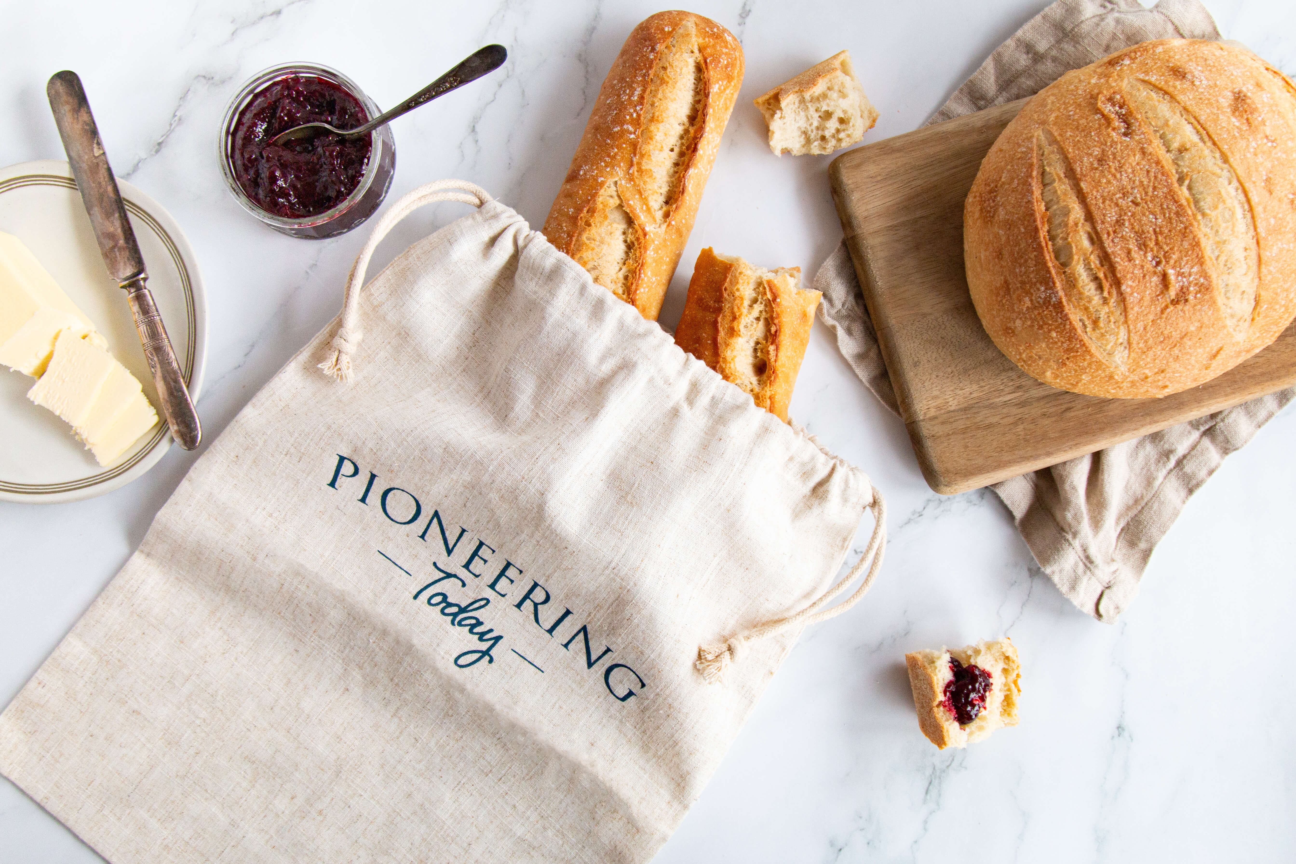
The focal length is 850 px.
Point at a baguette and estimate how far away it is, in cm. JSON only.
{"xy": [648, 157], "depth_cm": 42.8}
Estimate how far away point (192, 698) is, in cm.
43.0
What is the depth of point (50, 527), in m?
0.453
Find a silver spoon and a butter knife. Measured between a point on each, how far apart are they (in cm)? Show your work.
Silver spoon: pixel (412, 103), depth ≈ 41.3 cm
Butter knife: pixel (121, 247), depth ≈ 42.3 cm
Offset in the image plane ≈ 16.2 cm
Depth offset = 42.3 - 41.3 = 1.0 cm
Total distance = √(offset in the image plane² + depth offset²) = √(16.2² + 1.0²) = 16.2 cm
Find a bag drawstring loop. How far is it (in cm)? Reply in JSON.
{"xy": [355, 276], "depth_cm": 40.3}
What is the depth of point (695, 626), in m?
0.421
